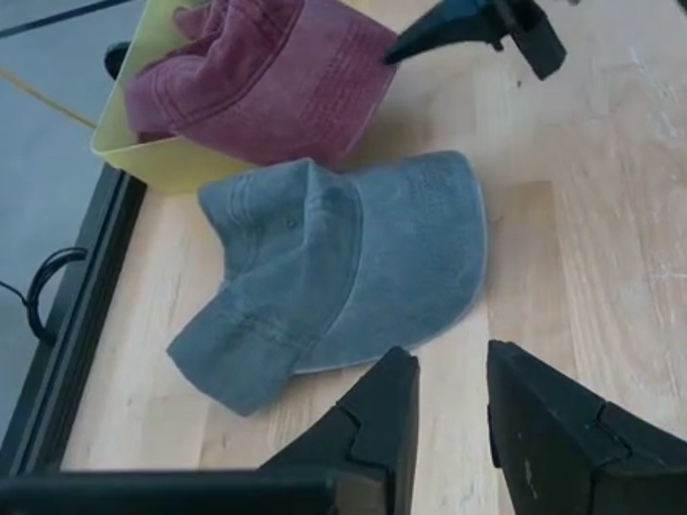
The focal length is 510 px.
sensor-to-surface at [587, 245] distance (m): 0.296
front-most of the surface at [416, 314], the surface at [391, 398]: surface at [391, 398]
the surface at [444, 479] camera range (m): 0.267
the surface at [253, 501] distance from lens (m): 0.036
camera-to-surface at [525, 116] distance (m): 0.360
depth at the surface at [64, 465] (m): 0.371
